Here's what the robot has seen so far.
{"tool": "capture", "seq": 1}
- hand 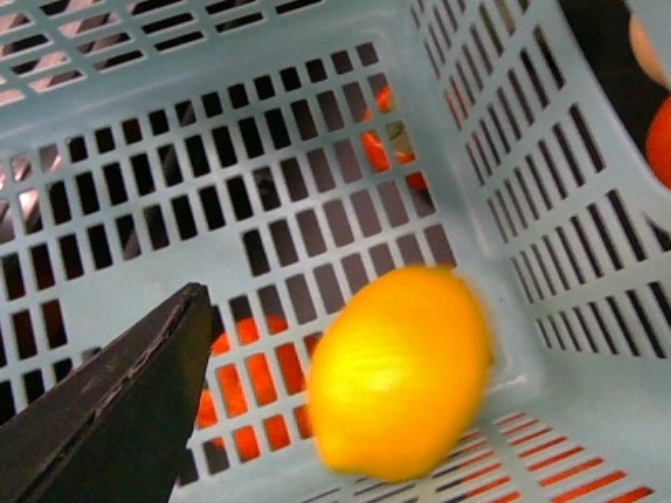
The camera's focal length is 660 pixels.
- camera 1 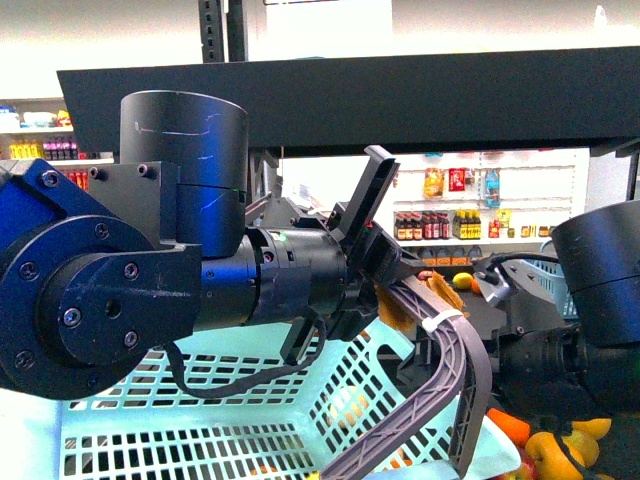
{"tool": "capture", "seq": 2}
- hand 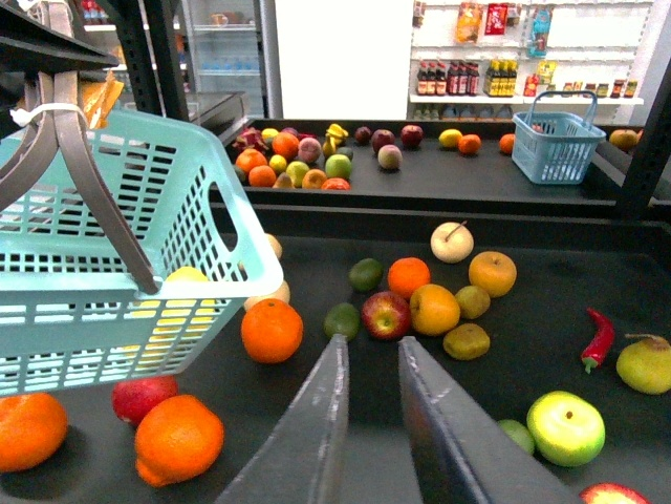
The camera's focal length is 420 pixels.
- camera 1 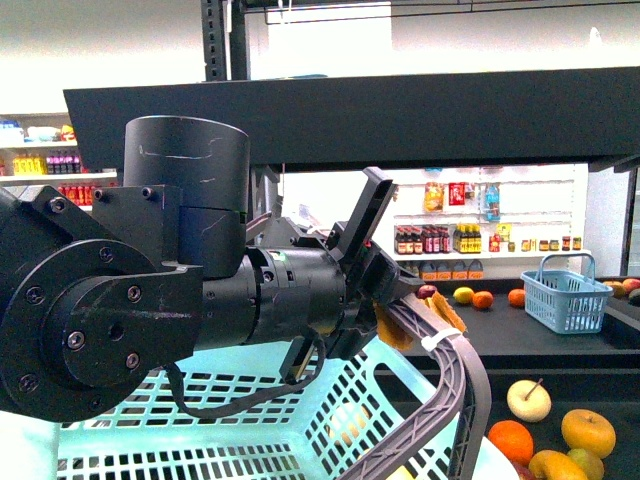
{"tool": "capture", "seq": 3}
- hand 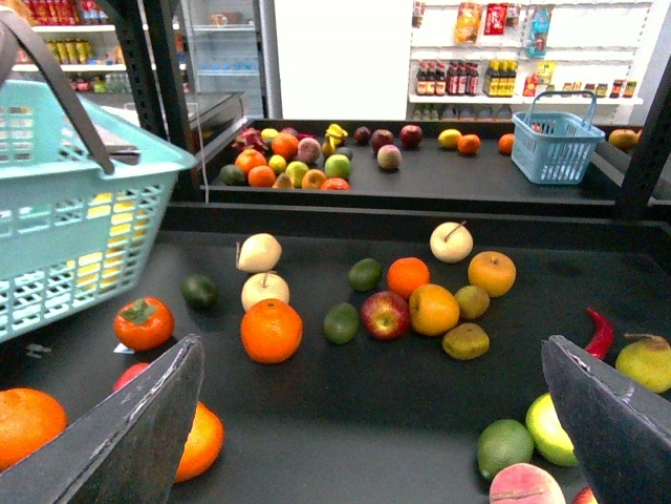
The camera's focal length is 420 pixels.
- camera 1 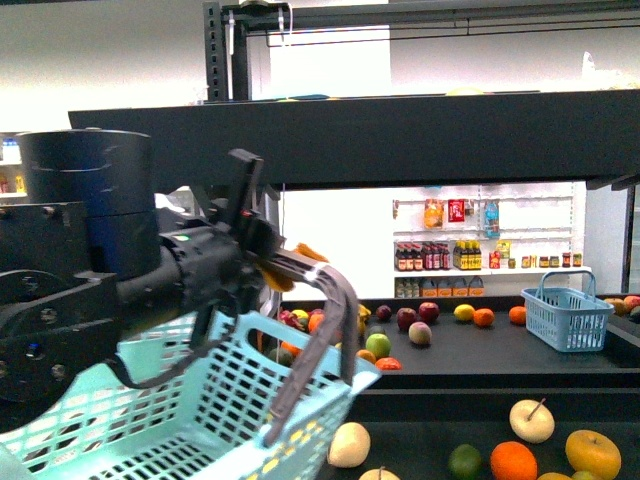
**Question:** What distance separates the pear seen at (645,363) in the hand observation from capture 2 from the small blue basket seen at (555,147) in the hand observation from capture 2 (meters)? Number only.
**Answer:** 0.832

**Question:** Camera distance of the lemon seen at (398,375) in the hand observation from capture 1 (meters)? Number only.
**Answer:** 0.234

